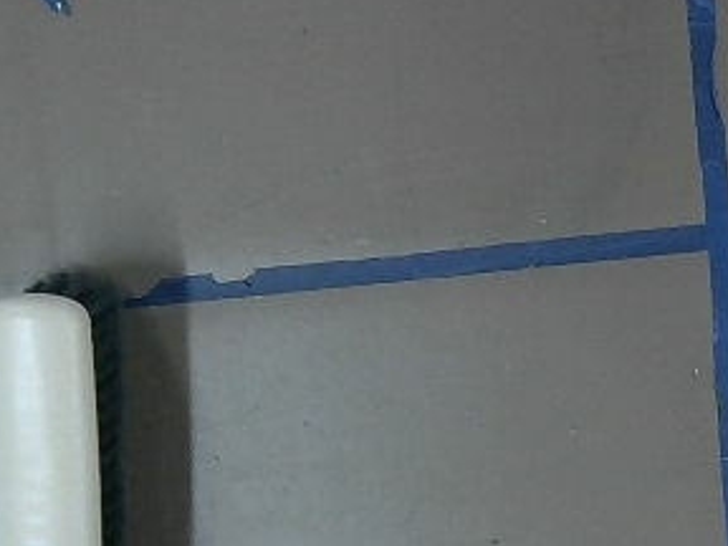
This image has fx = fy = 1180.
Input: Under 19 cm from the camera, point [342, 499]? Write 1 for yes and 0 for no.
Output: 0
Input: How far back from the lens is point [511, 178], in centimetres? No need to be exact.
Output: Maybe 43 cm.
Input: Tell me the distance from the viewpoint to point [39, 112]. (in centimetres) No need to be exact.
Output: Approximately 46 cm.
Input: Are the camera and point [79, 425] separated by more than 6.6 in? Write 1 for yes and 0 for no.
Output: 1
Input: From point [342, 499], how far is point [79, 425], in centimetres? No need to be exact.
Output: Close to 10 cm.
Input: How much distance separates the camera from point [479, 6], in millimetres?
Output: Estimated at 431 mm.
